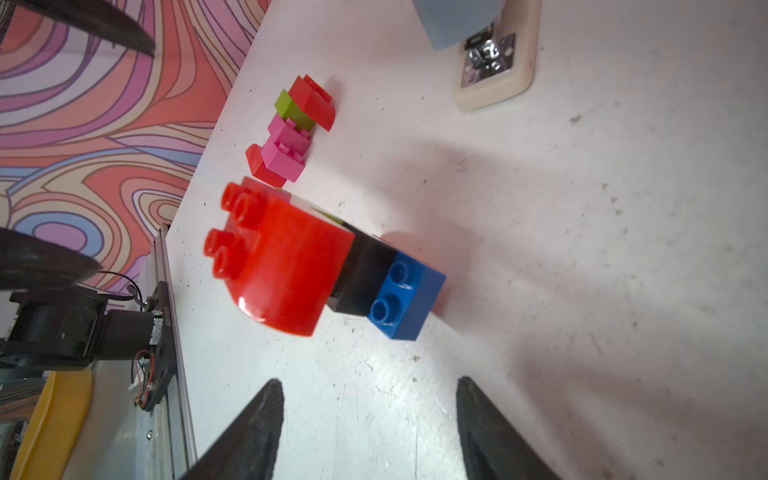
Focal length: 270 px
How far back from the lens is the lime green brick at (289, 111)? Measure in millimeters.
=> 266 millimeters
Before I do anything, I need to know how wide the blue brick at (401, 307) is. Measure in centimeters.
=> 2.3 centimeters
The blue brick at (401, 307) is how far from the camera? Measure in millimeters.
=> 110 millimeters
